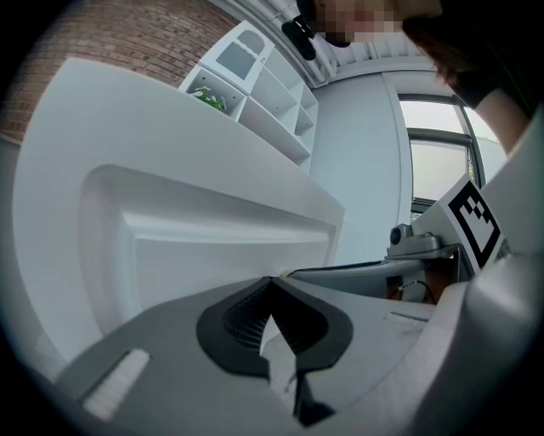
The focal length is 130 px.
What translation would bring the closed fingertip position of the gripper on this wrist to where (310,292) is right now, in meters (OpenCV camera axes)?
(0.018, -0.002, -0.034)

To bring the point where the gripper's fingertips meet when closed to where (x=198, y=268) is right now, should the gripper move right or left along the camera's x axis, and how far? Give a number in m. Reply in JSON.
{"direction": "left", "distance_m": 0.059}

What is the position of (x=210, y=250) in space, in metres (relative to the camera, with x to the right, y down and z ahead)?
(-0.044, 0.025, 0.086)

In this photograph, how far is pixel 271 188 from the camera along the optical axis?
0.109 meters

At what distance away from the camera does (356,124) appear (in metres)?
1.076

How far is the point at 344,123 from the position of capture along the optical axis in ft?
3.821

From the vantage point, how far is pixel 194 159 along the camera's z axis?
0.068 meters

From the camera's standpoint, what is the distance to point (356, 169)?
1.068 meters

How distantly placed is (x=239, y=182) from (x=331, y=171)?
1382 millimetres

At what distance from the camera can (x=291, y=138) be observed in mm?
855

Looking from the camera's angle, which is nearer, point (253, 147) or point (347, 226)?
point (253, 147)

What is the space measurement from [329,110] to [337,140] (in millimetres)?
539

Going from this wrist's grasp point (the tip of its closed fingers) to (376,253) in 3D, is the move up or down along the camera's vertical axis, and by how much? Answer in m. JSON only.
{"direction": "down", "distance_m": 0.262}

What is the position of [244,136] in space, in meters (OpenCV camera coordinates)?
(-0.021, -0.061, 0.089)

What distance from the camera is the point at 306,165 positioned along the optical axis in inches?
41.18

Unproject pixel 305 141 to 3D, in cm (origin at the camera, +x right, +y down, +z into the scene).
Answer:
(30.8, -66.8, 104.9)

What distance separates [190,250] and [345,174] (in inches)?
54.65

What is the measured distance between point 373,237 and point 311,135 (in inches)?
41.16

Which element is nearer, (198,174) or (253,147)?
(198,174)

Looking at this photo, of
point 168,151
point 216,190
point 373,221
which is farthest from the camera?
point 373,221

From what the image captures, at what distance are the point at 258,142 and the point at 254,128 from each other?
35.93 inches

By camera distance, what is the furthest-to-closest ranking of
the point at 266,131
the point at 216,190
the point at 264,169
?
the point at 266,131, the point at 264,169, the point at 216,190

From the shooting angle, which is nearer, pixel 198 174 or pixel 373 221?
pixel 198 174

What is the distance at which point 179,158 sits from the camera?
62 millimetres

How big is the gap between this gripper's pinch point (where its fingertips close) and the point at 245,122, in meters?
0.962

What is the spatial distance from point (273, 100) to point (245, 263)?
1.205m

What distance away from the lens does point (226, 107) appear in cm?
59.1
